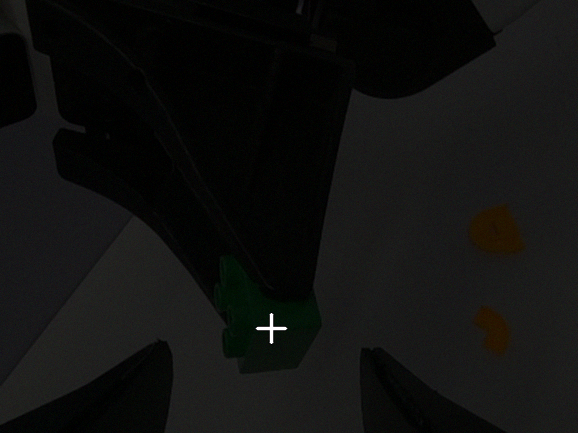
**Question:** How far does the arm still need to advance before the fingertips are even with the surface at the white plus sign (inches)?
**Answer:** 0.2

